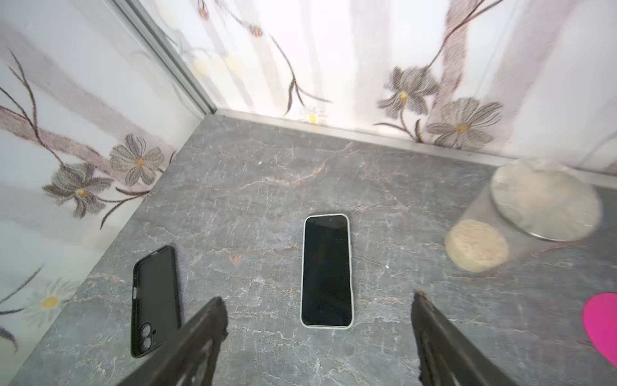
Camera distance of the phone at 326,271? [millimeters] The camera is 319 millimeters from the phone at 326,271.
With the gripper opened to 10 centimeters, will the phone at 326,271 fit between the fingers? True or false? true
